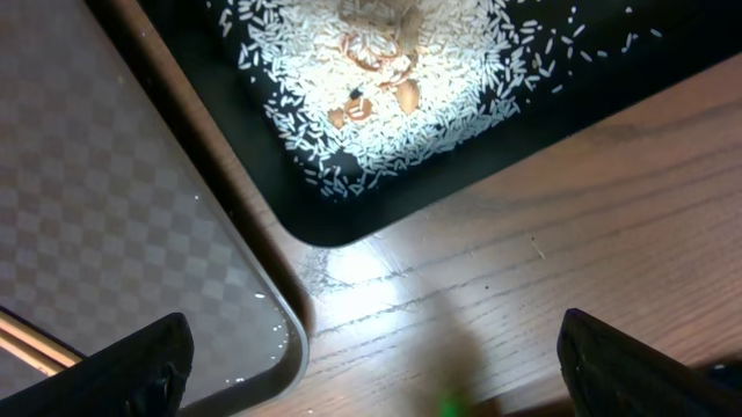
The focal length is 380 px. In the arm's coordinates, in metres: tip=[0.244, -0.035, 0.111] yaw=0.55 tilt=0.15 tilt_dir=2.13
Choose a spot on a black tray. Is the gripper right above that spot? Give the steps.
Black tray: pixel (702, 39)
Going straight down, the gripper lands at: (368, 229)
Gap right in the picture ≈ 0.155 m
Gap up in the picture ≈ 0.086 m
Picture right, in the arm's axes = (cos(yaw), sin(yaw)) = (cos(0.55), sin(0.55)) = (0.853, 0.523)
Picture up, in the arm's axes = (-sin(yaw), cos(yaw)) = (-0.523, 0.853)
Move = gap right · picture right + gap up · picture up = 0.155 · (0.853, 0.523) + 0.086 · (-0.523, 0.853) = (0.087, 0.154) m
New position = tip + move = (0.244, -0.035) + (0.087, 0.154) = (0.331, 0.119) m
Distance to move = √(0.087² + 0.154²) = 0.177 m
Lined up (within 0.02 m)? 0.177 ≥ 0.02, so no
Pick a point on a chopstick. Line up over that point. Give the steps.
Chopstick: pixel (44, 348)
Going straight down, the gripper lands at: (368, 229)
Gap right in the picture ≈ -0.214 m
Gap up in the picture ≈ -0.099 m
Picture right, in the arm's axes = (cos(yaw), sin(yaw)) = (cos(0.55), sin(0.55)) = (0.853, 0.523)
Picture up, in the arm's axes = (-sin(yaw), cos(yaw)) = (-0.523, 0.853)
Move = gap right · picture right + gap up · picture up = -0.214 · (0.853, 0.523) + (-0.099) · (-0.523, 0.853) = (-0.131, -0.196) m
New position = tip + move = (0.244, -0.035) + (-0.131, -0.196) = (0.113, -0.231) m
Distance to move = √((-0.131)² + (-0.196)²) = 0.236 m
Already lined up (within 0.02 m)? 0.236 ≥ 0.02, so no
